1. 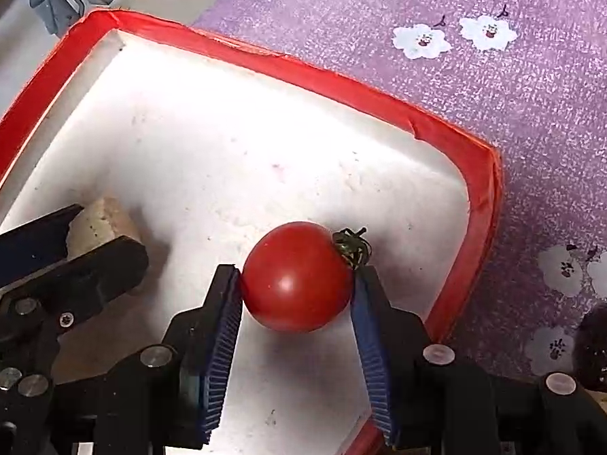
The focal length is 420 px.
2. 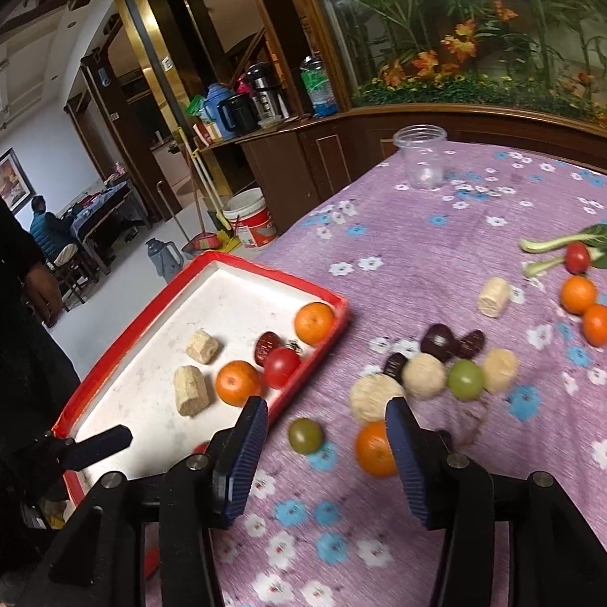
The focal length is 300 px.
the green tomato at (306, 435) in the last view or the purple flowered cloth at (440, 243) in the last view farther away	The purple flowered cloth
